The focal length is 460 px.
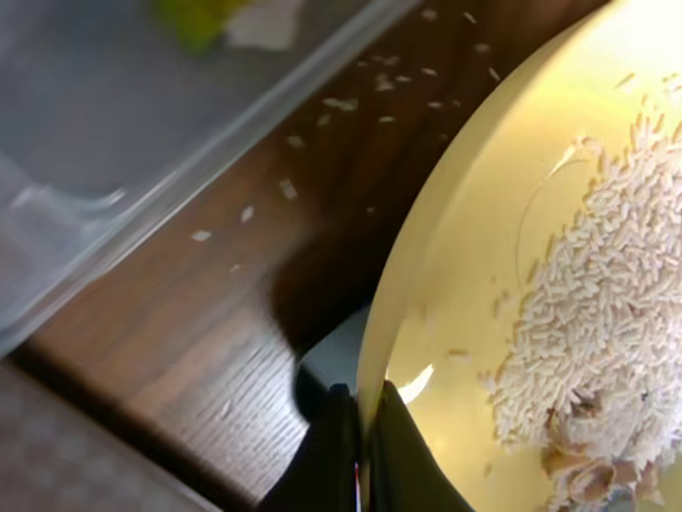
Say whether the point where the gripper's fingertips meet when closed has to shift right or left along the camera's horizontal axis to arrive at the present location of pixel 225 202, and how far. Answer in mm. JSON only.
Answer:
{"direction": "left", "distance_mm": 58}

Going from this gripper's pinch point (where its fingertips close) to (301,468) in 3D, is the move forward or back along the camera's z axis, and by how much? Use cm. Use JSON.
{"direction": "back", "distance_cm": 3.3}

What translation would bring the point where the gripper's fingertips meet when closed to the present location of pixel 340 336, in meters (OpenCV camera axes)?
(-0.003, 0.008, 0.152)

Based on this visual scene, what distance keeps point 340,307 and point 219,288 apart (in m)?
0.063

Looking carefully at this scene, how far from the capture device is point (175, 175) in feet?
0.696

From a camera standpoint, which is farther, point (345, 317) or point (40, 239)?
point (345, 317)

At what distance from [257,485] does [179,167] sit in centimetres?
17.8

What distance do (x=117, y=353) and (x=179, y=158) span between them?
100mm

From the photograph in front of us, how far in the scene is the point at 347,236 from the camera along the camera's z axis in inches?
9.41

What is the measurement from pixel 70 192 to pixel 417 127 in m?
0.165

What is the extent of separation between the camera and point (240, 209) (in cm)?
22.4

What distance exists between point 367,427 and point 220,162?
0.545ft

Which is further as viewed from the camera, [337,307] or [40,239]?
[337,307]

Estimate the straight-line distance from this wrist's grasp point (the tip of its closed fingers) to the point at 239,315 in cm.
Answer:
15.1

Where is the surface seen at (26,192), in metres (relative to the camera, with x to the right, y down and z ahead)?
(-0.134, -0.027, 0.199)

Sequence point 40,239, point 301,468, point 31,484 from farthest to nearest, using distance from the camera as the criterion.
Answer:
point 31,484 → point 40,239 → point 301,468

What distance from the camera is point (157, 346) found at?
231 mm

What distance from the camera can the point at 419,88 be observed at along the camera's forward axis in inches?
9.07

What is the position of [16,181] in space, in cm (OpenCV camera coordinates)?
(-13.7, -3.2, 19.7)

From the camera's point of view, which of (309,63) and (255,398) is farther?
(255,398)

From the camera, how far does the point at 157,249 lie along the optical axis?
220 mm

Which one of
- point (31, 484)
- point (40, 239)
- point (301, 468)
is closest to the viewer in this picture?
point (301, 468)

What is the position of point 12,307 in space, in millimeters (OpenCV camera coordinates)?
(-148, 23, 211)

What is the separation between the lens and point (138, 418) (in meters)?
0.237

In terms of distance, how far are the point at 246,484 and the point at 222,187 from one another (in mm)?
164

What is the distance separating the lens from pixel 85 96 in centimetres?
19.7

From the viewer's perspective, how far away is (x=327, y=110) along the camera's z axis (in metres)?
0.223
